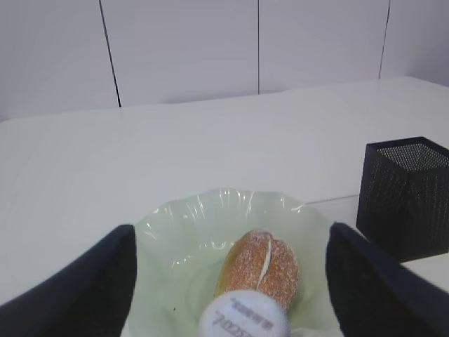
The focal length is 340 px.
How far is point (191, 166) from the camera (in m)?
0.608
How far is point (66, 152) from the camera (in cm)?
69.2
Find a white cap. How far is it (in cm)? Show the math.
Location: (240, 312)
Endpoints: (203, 313), (285, 313)
Apparent span = 285 - 203 = 82 px
Actual span ~ 2.8 cm
Depth = focal length * actual span / apparent span = 340 * 2.8 / 82 = 11.6 cm
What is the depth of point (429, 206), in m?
0.341
